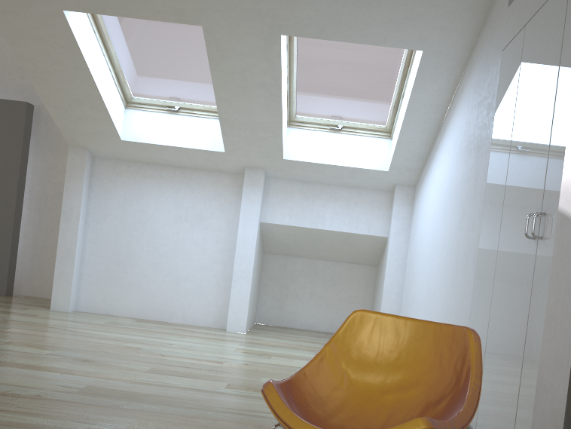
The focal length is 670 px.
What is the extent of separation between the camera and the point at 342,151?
6702 millimetres

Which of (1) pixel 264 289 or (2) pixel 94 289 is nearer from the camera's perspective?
(2) pixel 94 289

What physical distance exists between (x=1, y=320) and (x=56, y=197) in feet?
8.05

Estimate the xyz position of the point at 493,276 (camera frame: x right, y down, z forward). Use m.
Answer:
(1.11, 0.33, 3.52)

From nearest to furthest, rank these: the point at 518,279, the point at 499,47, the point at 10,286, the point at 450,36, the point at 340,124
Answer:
the point at 518,279 < the point at 499,47 < the point at 450,36 < the point at 340,124 < the point at 10,286

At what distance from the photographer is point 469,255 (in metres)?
4.17

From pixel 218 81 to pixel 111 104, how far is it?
129cm

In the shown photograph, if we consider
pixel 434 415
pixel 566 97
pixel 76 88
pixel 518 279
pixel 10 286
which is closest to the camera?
pixel 434 415

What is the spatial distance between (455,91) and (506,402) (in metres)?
3.02

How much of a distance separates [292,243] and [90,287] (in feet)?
7.33

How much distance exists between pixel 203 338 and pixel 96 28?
113 inches

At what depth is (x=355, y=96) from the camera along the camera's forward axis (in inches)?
247

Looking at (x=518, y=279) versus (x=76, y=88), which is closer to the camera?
(x=518, y=279)

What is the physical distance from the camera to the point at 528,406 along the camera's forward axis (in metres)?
2.70

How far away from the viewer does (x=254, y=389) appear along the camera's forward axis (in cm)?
424

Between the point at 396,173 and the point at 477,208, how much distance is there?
2.57m

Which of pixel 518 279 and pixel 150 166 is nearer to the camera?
pixel 518 279

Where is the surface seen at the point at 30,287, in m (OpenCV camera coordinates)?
(-3.05, 0.88, 8.05)

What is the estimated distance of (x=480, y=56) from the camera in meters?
4.64

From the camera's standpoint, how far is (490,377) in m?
3.32

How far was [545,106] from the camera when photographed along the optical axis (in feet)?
9.99

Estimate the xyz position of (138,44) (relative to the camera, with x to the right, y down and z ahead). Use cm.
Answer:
(-128, -148, 602)

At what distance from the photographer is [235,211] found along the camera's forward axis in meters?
7.12
